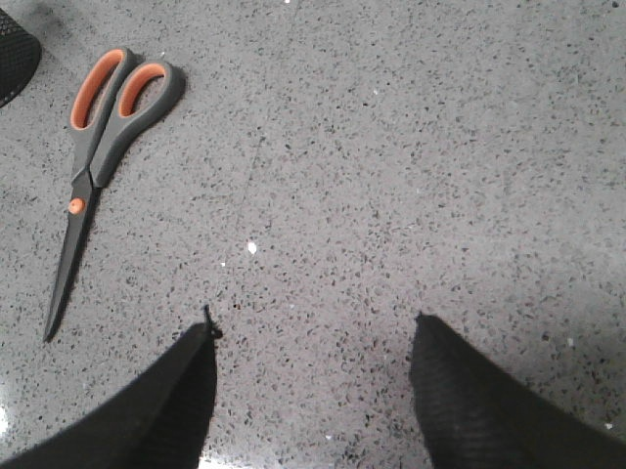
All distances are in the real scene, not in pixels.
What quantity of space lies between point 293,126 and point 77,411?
0.625 ft

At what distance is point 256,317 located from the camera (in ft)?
0.780

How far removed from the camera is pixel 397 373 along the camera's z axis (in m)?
0.207

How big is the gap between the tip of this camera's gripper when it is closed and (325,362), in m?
0.106

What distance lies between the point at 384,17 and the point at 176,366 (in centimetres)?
26.4

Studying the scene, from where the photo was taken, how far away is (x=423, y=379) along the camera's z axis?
0.354ft

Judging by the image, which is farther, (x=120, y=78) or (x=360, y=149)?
(x=120, y=78)

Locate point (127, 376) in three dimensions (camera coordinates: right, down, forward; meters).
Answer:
(-0.096, 0.078, 0.246)

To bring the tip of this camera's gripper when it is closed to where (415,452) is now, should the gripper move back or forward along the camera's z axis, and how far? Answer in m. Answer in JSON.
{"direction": "forward", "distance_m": 0.076}

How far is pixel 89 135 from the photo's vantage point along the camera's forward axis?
1.026 feet

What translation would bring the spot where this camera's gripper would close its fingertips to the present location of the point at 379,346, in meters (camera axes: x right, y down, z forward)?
(0.027, 0.023, 0.097)

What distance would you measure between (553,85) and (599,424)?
0.515ft

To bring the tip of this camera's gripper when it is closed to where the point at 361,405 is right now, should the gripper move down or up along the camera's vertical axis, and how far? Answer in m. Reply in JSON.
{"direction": "down", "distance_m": 0.046}

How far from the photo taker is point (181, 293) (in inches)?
10.09

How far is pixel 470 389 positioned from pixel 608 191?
170 mm

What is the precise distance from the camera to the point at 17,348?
10.81 inches

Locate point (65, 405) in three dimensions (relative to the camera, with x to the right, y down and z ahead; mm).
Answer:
(-130, 94, 250)

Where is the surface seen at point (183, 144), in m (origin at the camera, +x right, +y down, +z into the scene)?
(-0.083, -0.050, 0.301)

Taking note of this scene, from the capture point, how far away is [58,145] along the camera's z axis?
336 mm

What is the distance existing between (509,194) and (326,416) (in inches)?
5.14

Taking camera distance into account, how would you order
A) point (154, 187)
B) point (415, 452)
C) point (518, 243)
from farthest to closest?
point (154, 187)
point (518, 243)
point (415, 452)

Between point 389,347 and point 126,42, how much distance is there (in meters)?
0.298

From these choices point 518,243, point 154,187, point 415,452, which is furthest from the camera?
point 154,187

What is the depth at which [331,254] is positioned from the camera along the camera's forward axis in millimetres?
239

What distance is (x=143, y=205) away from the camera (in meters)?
0.290

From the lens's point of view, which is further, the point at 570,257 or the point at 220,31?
the point at 220,31

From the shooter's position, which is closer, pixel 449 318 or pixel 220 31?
pixel 449 318
